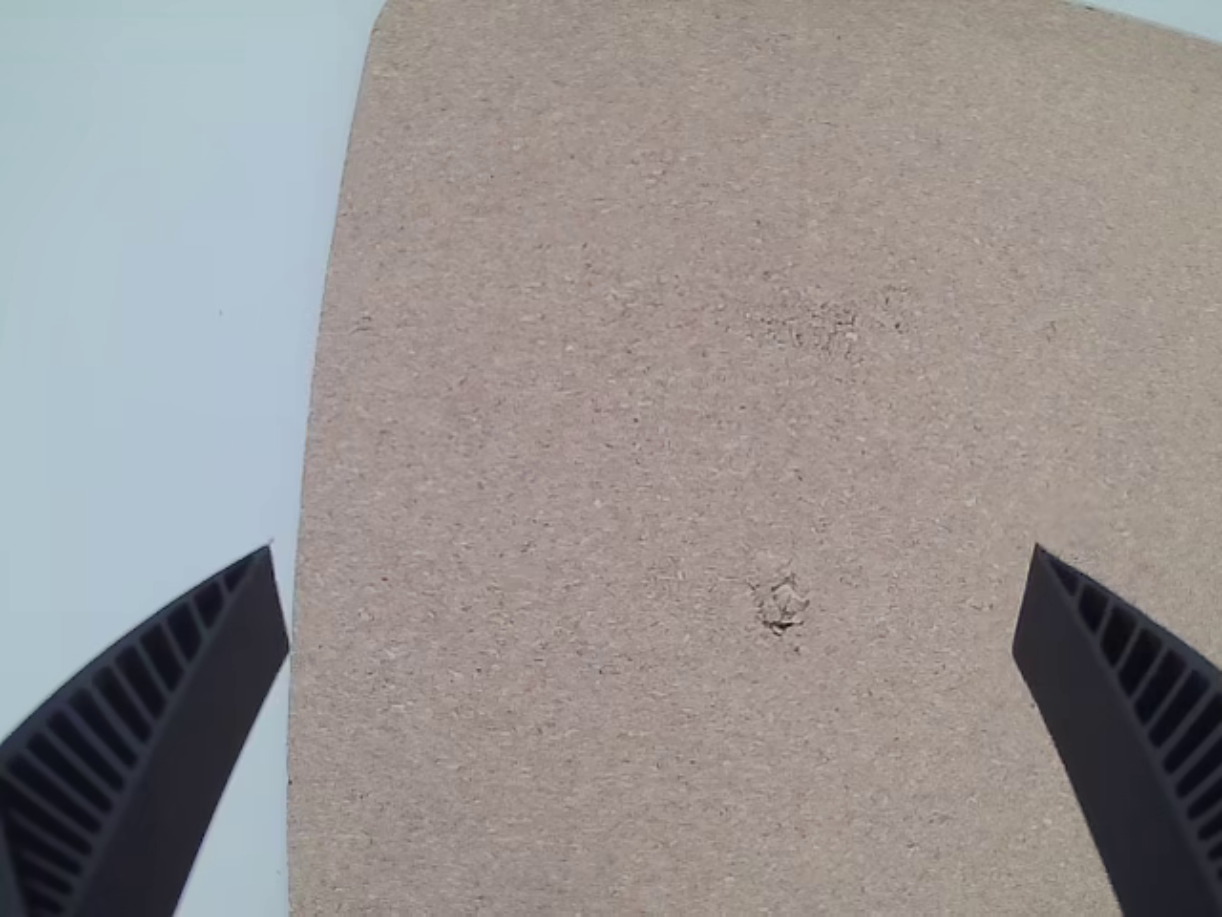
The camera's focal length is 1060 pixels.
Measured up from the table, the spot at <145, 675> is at 6.2 in.
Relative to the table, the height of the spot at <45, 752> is 6.8 in.
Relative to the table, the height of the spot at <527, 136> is 0.0 in.
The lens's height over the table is 10.1 in.
